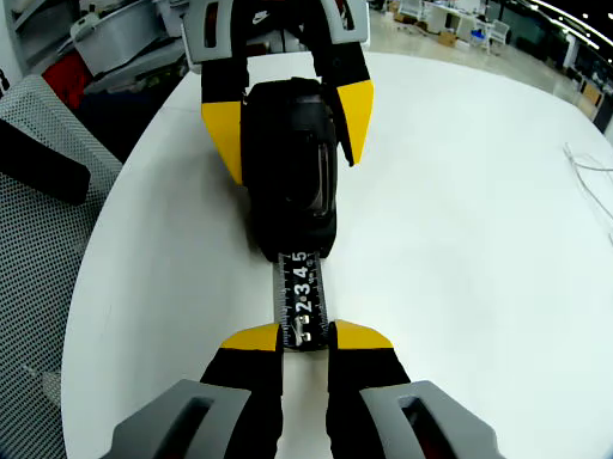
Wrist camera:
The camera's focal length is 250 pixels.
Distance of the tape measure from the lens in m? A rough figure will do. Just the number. 0.12
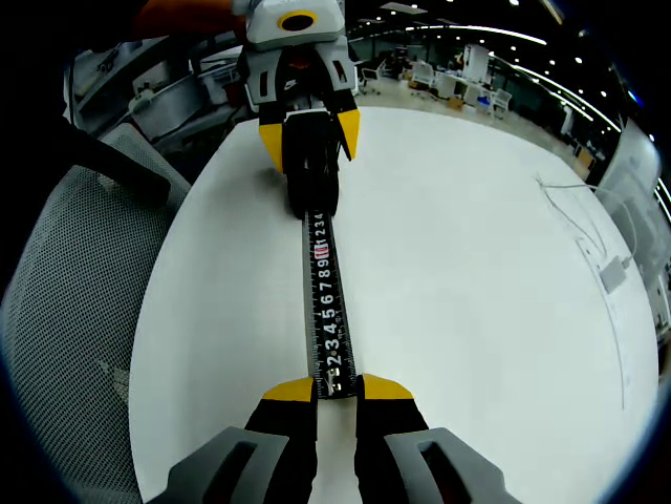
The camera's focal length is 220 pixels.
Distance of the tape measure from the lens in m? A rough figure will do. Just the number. 0.11
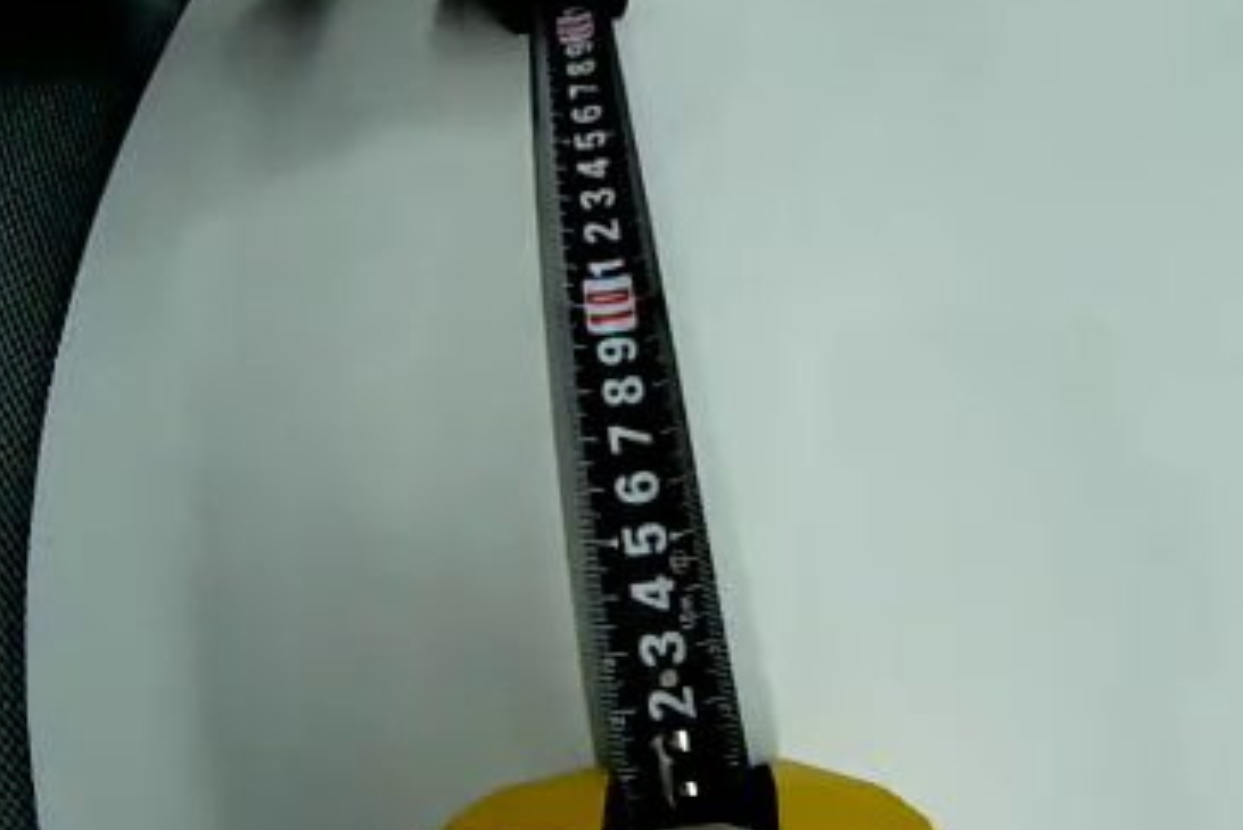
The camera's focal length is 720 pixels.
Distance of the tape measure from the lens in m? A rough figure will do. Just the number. 0.11
